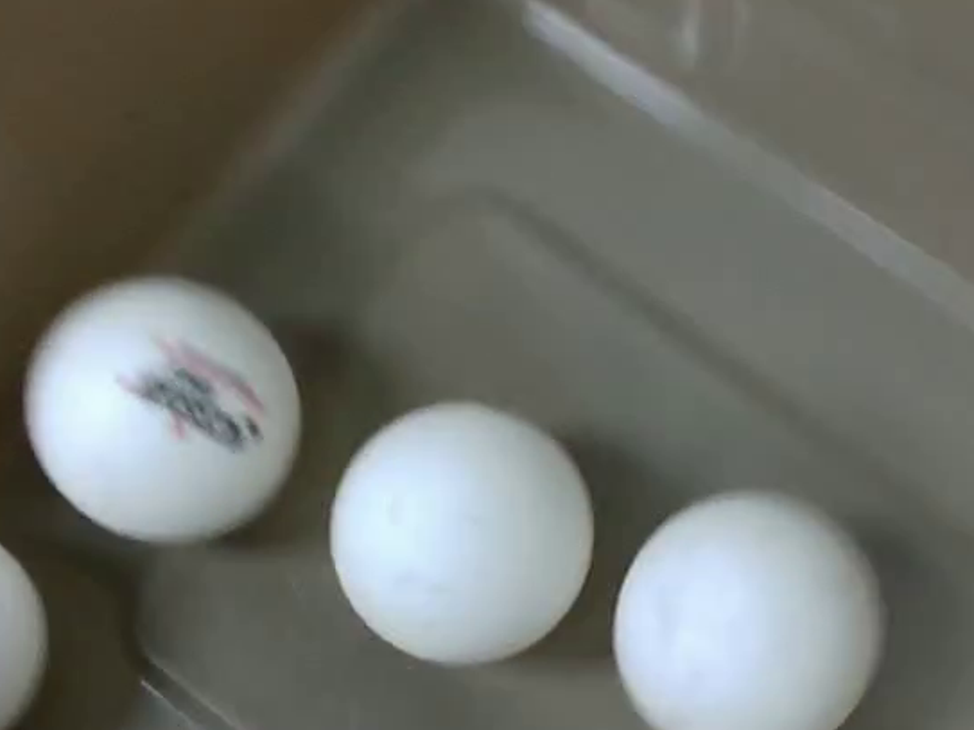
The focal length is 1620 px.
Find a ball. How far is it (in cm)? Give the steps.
Pixel: (162, 402)
Edges: (26, 410), (300, 410)
Size in pixels = 300 - 26 = 274 px
Real size: about 4.0 cm
Depth = focal length * real size / size in pixels = 1620 * 4.0 / 274 = 23.6 cm
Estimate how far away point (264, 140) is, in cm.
27.5
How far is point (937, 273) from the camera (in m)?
0.278
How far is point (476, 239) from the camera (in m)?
0.284
